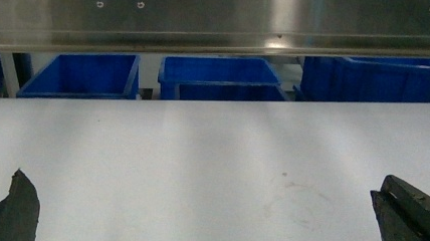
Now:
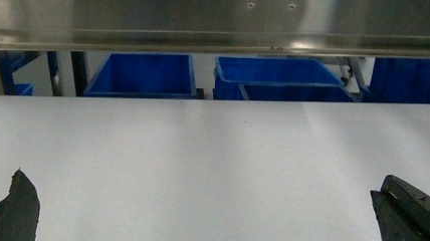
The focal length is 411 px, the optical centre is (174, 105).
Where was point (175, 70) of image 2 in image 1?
[123, 70]
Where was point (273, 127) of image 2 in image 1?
[127, 125]
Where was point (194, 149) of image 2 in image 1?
[35, 147]
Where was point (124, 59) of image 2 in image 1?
[71, 60]
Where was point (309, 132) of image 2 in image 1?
[162, 130]
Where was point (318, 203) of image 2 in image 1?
[131, 200]
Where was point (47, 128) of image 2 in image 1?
out of view
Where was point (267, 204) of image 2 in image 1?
[79, 201]
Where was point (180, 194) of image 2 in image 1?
out of view
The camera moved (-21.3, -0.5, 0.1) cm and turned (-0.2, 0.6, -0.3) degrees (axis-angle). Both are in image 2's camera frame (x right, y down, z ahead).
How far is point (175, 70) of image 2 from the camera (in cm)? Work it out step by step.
Same point in image 1: (123, 70)
Lens distortion: small
Corrected for the turn = (123, 70) rotated by (0.2, -0.6, 0.3) degrees = (119, 68)
Shift in x = 119 − 175 = -56 px
Pixels from centre = 119 − 174 = -55 px
Depth = (focal length × move right − pixels from centre × move ahead) ÷ shift = (411 × (-21.3) − (-55) × 0.1) ÷ (-56) = (-8754.3 − (-5.5)) ÷ (-56) = -8748.8 ÷ (-56) = 156.2 cm
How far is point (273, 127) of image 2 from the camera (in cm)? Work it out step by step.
Same point in image 1: (127, 125)
Lens distortion: small
Corrected for the turn = (127, 125) rotated by (0.2, -0.6, 0.3) degrees = (123, 123)
Shift in x = 123 − 273 = -150 px
Pixels from centre = 123 − 174 = -51 px
Depth = (focal length × move right − pixels from centre × move ahead) ÷ shift = (411 × (-21.3) − (-51) × 0.1) ÷ (-150) = (-8754.3 − (-5.1)) ÷ (-150) = -8749.2 ÷ (-150) = 58.3 cm
